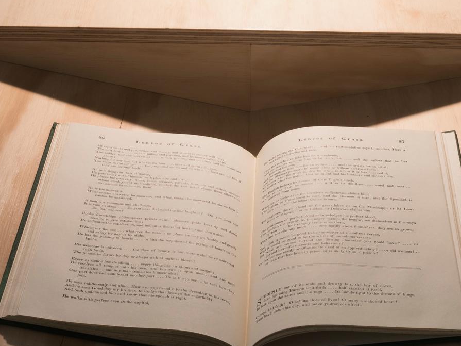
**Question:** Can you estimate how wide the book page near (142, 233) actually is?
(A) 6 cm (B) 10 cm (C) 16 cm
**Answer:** (C) 16 cm

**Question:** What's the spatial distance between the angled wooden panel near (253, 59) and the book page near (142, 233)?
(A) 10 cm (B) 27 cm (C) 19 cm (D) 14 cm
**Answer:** (C) 19 cm

